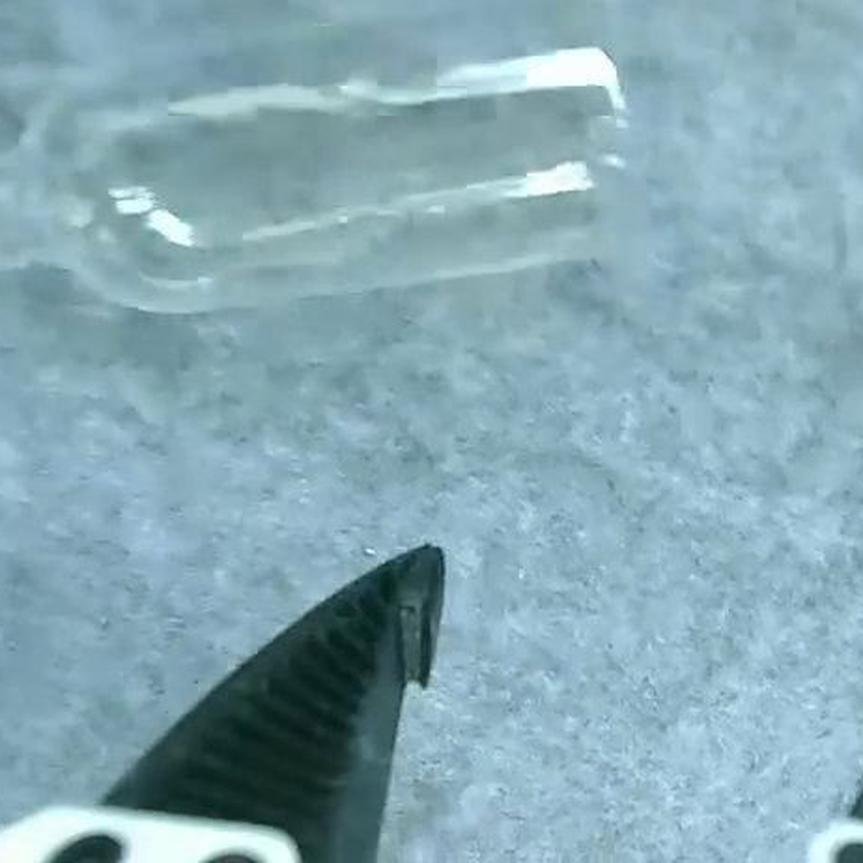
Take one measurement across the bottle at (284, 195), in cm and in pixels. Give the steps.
Actual size: about 4.8 cm
Endpoints: (263, 31), (298, 295)
Size in the image = sqrt((298 - 263)^2 + (295 - 31)^2) = 266 px
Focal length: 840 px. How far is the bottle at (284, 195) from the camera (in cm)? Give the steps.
Distance = focal length * actual size / size in the image = 840 * 4.8 / 266 = 15.2 cm
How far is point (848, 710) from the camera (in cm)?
19.6
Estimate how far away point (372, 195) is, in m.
0.161
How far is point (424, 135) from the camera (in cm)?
15.9
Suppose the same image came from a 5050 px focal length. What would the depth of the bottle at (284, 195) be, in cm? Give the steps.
Distance = focal length * actual size / size in the image = 5050 * 4.8 / 266 = 91.1 cm
